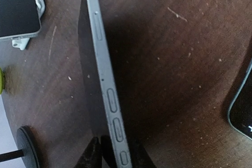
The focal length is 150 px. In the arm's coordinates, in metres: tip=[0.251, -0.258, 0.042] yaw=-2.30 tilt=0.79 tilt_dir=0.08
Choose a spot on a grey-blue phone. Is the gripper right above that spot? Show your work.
Grey-blue phone: pixel (100, 75)
Going straight down, the gripper lands at: (135, 132)
Gap right in the image ≈ 0.011 m, ignoring height (the point only appears left of the landing spot because of the viewpoint)
Gap up in the image ≈ 0.046 m
Image right, in the arm's axes = (cos(yaw), sin(yaw)) = (cos(-2.30), sin(-2.30)) = (-0.666, -0.746)
Image up, in the arm's axes = (-sin(yaw), cos(yaw)) = (0.746, -0.666)
Move = gap right × image right + gap up × image up = 0.011 × (-0.666, -0.746) + 0.046 × (0.746, -0.666) = (0.027, -0.039) m
New position = tip + move = (0.251, -0.258) + (0.027, -0.039) = (0.278, -0.297) m
Distance to move = √(0.027² + (-0.039)²) = 0.047 m
Lined up (within 0.02 m)? 0.047 ≥ 0.02, so no
